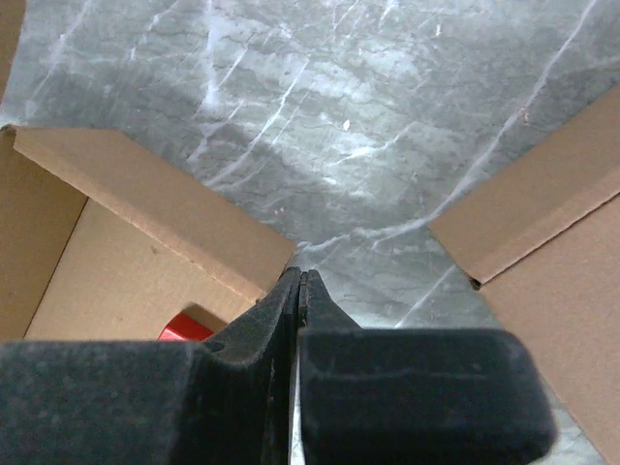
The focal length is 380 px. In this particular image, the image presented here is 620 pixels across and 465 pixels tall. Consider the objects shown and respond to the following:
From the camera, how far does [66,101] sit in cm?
16.0

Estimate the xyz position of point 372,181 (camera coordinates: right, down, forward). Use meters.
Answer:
(0.023, -0.020, 0.156)

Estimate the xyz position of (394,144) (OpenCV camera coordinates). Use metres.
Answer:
(0.031, -0.034, 0.152)

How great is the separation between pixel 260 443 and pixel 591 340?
9.1cm

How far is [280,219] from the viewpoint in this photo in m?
0.163

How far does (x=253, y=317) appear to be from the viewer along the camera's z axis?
0.094 meters

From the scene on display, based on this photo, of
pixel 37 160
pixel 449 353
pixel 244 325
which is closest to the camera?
pixel 449 353

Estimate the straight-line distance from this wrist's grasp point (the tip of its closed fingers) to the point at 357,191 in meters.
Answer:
0.039

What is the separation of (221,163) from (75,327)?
0.113 metres

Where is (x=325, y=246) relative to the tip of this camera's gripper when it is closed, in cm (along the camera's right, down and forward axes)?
(0.7, -1.0, 1.5)

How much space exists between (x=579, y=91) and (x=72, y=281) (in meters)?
0.231

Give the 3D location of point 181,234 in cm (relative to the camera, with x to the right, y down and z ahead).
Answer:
(-4.3, 0.2, 12.1)

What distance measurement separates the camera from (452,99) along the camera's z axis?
146 mm

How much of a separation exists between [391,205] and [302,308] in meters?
0.072

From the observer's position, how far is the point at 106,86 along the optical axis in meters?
0.157

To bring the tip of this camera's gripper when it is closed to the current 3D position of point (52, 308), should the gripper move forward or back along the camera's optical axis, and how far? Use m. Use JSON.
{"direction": "forward", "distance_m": 0.035}

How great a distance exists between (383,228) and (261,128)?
0.065 metres

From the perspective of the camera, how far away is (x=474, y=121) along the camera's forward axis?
0.147 m

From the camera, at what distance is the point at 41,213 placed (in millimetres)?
155

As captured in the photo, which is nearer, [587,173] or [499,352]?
[499,352]

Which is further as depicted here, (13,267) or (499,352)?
(13,267)

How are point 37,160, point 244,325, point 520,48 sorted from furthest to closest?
point 520,48, point 37,160, point 244,325

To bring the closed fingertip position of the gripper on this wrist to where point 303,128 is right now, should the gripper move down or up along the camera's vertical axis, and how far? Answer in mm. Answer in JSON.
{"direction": "up", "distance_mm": 58}

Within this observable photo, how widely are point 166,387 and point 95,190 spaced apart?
0.105 metres

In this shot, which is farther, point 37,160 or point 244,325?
point 37,160

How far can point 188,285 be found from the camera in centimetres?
17.3

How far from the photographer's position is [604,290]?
0.316ft
